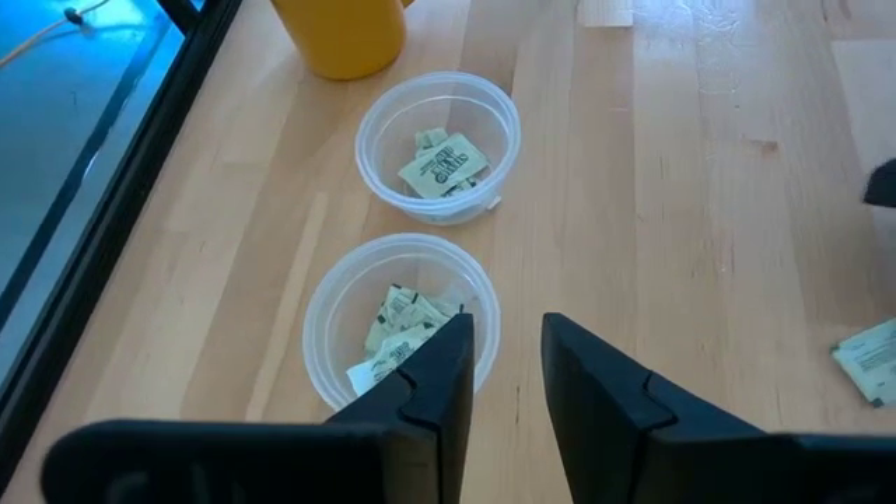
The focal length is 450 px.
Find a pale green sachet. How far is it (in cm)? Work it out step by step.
Location: (452, 161)
Edges: (430, 148), (455, 186)
Size in the image = √((455 - 430)² + (186 - 148)²) = 45 px
Real size ≈ 3.4 cm
Depth = focal length · real size / size in the image = 450 · 3.4 / 45 = 34.0 cm
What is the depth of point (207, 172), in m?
0.37
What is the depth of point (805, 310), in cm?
26.4
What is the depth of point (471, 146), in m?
0.33
